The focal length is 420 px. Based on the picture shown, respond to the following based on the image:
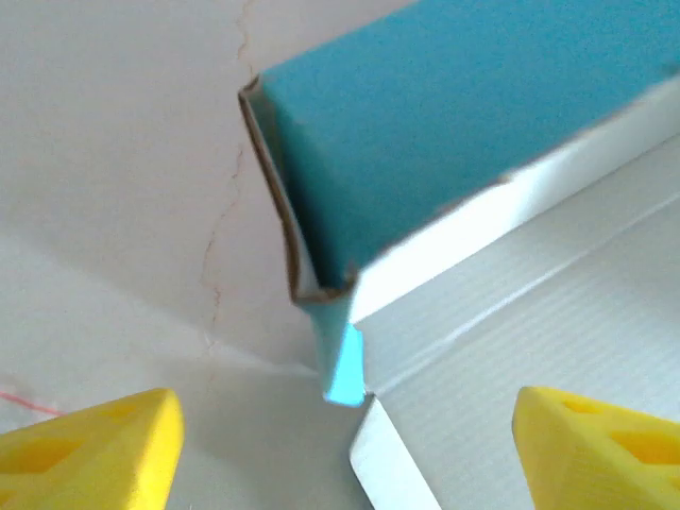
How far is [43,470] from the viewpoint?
63 mm

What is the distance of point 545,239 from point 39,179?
21.6 centimetres

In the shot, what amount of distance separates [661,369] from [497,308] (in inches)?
2.97

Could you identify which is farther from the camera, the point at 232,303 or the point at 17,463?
the point at 232,303

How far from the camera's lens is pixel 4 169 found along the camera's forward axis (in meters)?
0.166

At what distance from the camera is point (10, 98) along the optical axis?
0.576ft

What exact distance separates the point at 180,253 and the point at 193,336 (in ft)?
0.109

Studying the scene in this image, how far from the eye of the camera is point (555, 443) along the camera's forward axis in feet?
0.252

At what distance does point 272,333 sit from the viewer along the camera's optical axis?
0.160 metres

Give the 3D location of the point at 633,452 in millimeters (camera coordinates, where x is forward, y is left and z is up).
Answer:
(69, -49, -33)

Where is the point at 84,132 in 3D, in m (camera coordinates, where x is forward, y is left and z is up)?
(0.175, 0.108, 0.052)

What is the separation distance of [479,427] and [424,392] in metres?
0.025

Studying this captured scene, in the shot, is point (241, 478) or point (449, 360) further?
point (449, 360)

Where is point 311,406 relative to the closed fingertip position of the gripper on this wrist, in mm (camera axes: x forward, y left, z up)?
(60, 12, -21)

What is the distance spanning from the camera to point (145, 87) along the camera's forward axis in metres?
0.185

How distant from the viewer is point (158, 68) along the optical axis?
19.0 cm

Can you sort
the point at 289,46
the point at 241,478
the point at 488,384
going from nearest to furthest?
the point at 241,478, the point at 488,384, the point at 289,46

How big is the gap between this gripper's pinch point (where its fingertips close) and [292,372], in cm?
6.7

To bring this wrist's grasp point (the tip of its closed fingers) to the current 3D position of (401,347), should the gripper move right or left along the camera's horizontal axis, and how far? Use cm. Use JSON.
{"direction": "right", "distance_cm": 2.2}

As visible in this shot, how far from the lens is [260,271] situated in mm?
167

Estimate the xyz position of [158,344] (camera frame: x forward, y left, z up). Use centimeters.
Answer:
(15.3, 6.7, -3.3)

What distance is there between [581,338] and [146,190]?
192 millimetres

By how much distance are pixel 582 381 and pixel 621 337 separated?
0.093 ft

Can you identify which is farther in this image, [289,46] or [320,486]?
[289,46]

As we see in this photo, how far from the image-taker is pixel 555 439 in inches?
3.02

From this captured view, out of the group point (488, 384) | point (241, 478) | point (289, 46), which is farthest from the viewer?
point (289, 46)

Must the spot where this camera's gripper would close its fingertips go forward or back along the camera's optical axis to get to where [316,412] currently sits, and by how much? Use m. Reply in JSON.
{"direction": "forward", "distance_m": 0.060}
